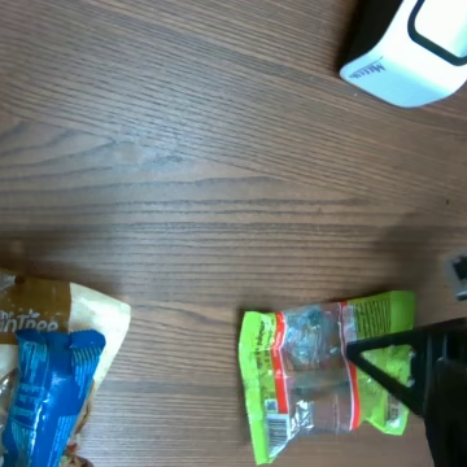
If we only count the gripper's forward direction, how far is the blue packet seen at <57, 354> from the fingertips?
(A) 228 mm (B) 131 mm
(B)
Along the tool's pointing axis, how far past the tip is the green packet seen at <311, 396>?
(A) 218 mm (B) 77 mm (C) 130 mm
(A)
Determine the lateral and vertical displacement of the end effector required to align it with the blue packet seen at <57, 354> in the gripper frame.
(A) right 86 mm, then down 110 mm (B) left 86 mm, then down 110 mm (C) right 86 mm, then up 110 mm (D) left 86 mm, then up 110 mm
(B)
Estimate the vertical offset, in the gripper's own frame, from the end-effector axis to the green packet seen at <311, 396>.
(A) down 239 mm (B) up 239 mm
(A)
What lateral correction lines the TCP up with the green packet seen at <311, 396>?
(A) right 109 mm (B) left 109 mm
(A)
